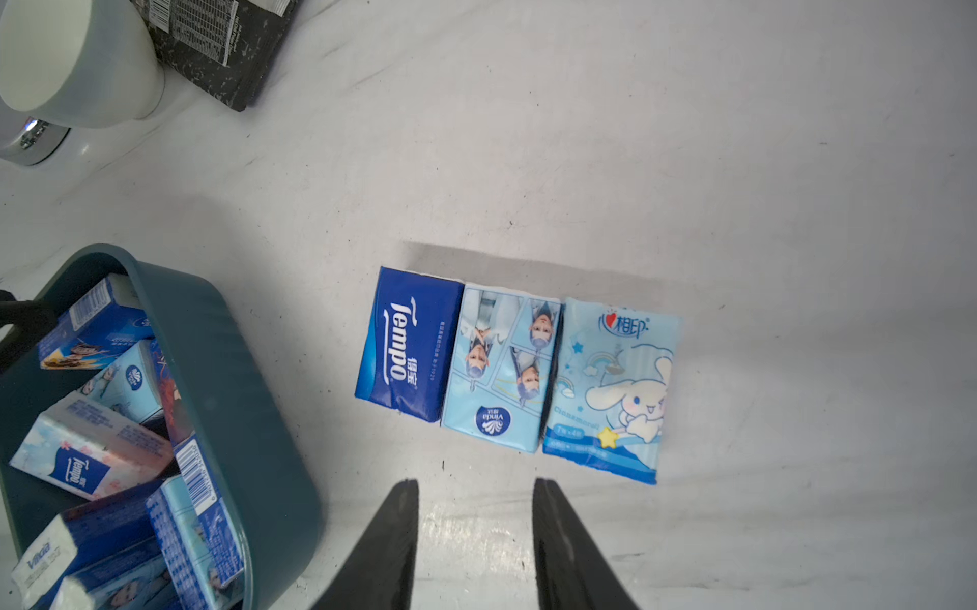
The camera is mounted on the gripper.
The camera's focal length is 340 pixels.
horizontal and vertical gripper correction for the light-blue packet at pixel x=619, y=344:
7 centimetres right; 0 centimetres up.
